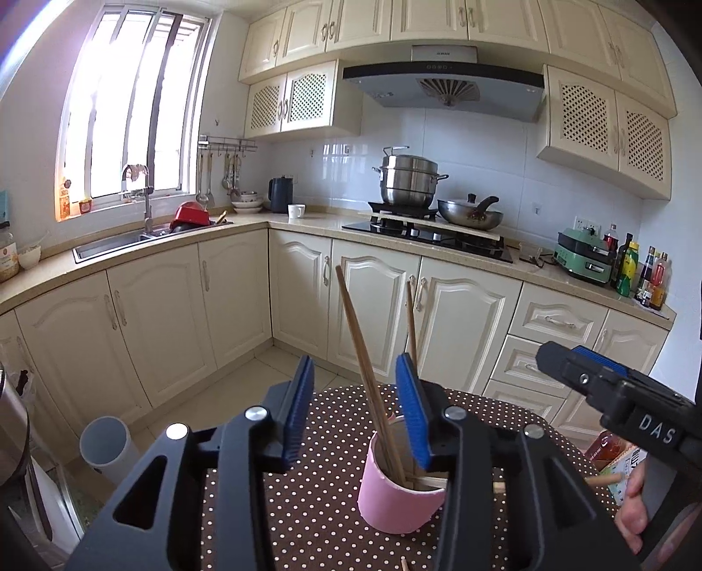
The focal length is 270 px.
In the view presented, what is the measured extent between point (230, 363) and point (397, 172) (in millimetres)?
1308

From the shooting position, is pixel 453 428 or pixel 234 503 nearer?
pixel 234 503

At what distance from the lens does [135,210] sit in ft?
3.544

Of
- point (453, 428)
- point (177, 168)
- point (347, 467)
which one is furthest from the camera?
point (177, 168)

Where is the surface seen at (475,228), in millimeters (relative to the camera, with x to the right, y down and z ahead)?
(525, -282, 1056)

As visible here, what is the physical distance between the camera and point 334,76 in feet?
3.809

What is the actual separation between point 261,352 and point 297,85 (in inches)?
66.60

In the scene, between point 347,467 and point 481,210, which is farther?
point 481,210

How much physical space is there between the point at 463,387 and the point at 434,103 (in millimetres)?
1491

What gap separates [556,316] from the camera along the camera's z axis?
32.11 inches

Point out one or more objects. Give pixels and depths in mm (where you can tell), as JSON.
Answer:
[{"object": "brown polka-dot table", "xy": [307, 505], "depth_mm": 214}, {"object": "white cylinder", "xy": [105, 448]}, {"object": "pink cup", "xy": [402, 496], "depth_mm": 150}]

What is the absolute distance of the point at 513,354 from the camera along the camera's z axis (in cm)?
94.5

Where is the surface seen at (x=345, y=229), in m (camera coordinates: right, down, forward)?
(-0.034, -0.298, 1.216)

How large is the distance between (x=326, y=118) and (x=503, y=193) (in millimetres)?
1064

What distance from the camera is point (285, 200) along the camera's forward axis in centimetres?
164.3

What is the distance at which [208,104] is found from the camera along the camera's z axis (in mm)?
1243

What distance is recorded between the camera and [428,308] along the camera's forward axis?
107.7 centimetres

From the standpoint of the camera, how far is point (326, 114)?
4.182ft
